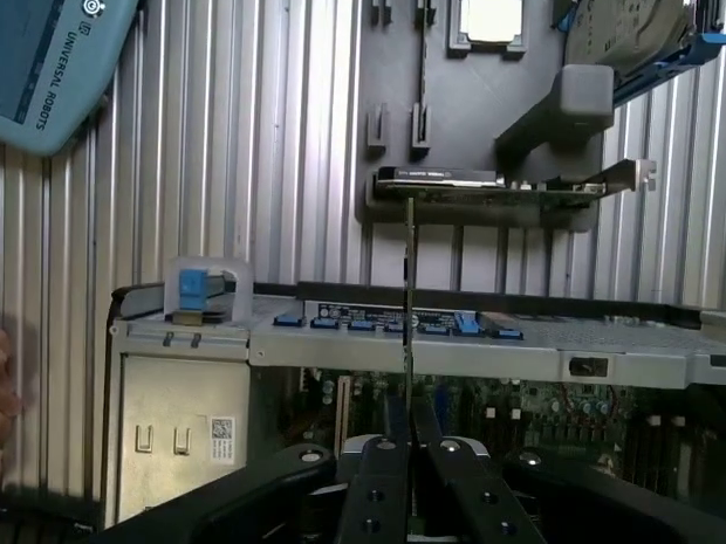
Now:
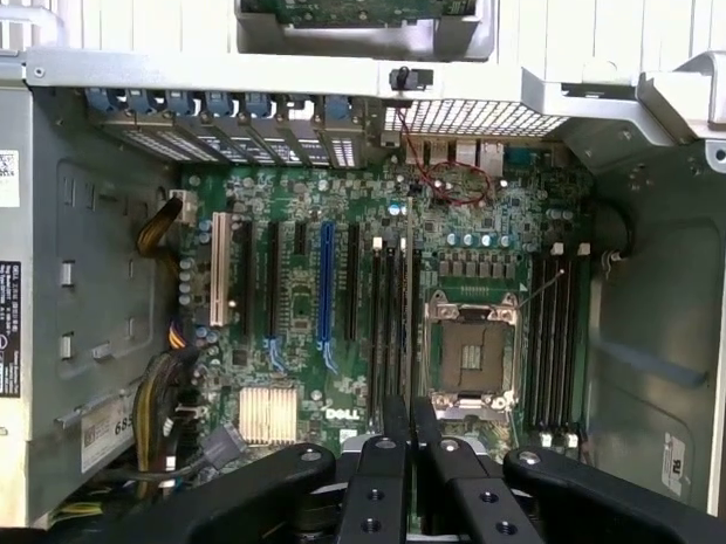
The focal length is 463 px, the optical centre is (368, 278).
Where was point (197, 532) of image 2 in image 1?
on the gripper
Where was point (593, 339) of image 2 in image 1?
[680, 492]
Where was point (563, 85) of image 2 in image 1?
[713, 357]
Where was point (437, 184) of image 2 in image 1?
hidden
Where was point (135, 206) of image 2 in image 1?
[280, 391]
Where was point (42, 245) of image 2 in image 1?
hidden
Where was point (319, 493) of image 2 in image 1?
on the gripper
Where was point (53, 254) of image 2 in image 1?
hidden
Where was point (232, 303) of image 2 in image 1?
hidden
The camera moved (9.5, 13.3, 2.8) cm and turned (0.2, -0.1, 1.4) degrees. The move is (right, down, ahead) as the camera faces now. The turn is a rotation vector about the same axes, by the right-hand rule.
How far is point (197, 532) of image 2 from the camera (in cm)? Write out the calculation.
Match in image 1: it moves with the camera, so can't triangulate
Depth by eye ≈ 7.7 cm
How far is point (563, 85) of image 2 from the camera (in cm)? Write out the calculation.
Match in image 1: (713, 357)
Lens distortion: small
With the camera's turn undone = (713, 357) rotated by (-0.2, 0.1, -1.4) degrees = (716, 350)
Parallax in y = 350 - 85 = 265 px
Pixels from centre = 350 - 278 = 72 px
Depth = (focal length × move down - pixels from centre × move ahead) / parallax = (463 × 13.3 - 72 × 2.8) / 265 = (6157.9 - 201.6) / 265 = 5956.3 / 265 = 22.5 cm
